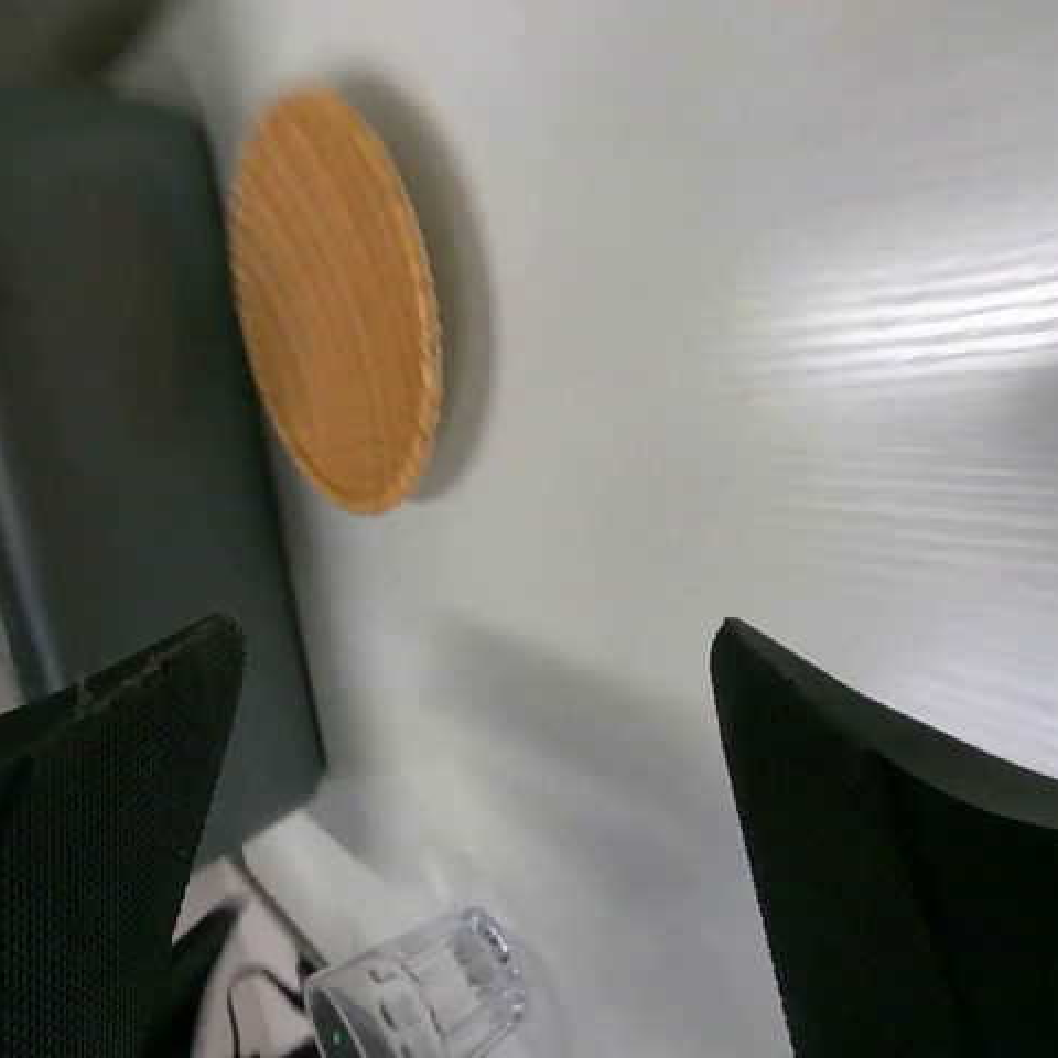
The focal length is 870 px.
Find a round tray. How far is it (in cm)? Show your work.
Position in the image: (336, 298)
Opposite edges: (294, 91), (379, 513)
Size in pixels = √((379 - 294)² + (513 - 91)²) = 430 px
Physical size ≈ 17.3 cm
Distance = focal length × physical size / size in pixels = 870 × 17.3 / 430 = 35.0 cm
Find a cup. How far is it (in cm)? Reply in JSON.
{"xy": [424, 992], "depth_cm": 42.6}
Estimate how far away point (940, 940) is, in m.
0.069
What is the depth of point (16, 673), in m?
0.750
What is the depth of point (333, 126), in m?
0.329
